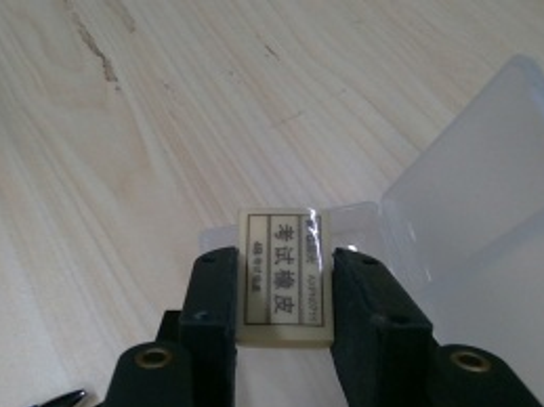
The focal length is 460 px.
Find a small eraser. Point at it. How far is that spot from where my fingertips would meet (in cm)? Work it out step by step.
Where the fingertips would meet: at (274, 278), depth ~ 11.2 cm
Small eraser: at (284, 298), depth ~ 8.9 cm
Ahead = object depth - fingertip depth = 8.9 - 11.2 = -2.3 cm
Right of the fingertips ~ 0.0 cm
Down from the fingertips ~ 0.3 cm
Straight-line distance = sqrt(ahead**2 + right**2 + down**2) = sqrt((-2.3)**2 + 0.0**2 + 0.3**2) = 2.3 cm
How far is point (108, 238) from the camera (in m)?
0.198
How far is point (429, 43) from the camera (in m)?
0.244
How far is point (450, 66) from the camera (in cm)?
23.6
